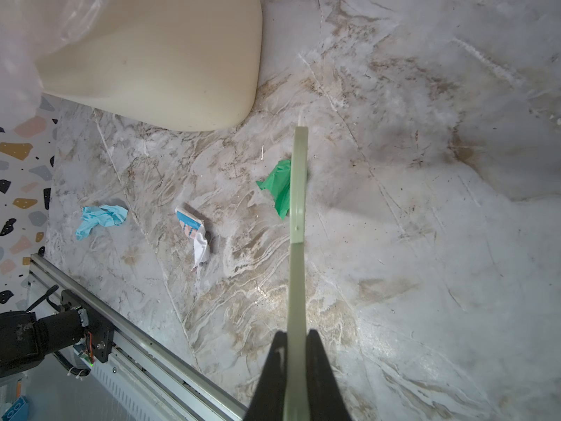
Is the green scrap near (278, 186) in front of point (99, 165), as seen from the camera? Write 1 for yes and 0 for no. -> 1
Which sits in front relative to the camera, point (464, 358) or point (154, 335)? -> point (464, 358)
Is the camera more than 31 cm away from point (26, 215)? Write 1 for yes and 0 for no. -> 1
